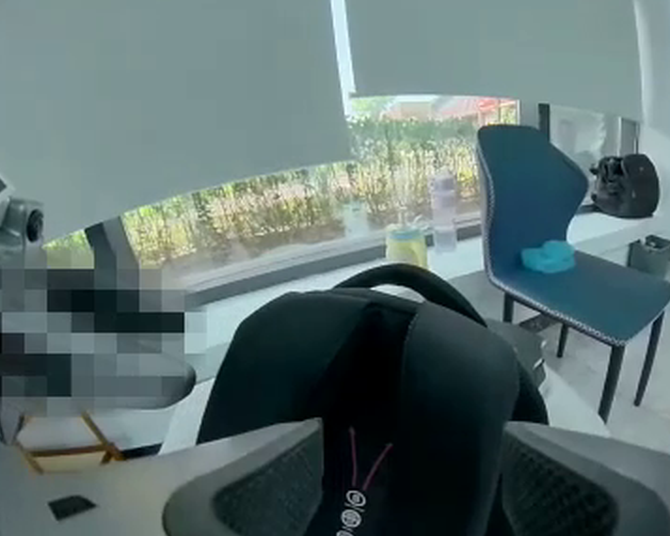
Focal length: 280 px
Report the point-to-point distance between the blue chair located at (x=526, y=190) and the top handle located at (x=407, y=279). 0.687 m
Pixel (x=590, y=123) is it farther from camera than the blue chair located at (x=526, y=190)? yes
The top handle located at (x=407, y=279) vs pixel (x=326, y=72): is the first one nearer the camera? yes
How far does the camera sit from pixel (x=537, y=27)? 0.815 m
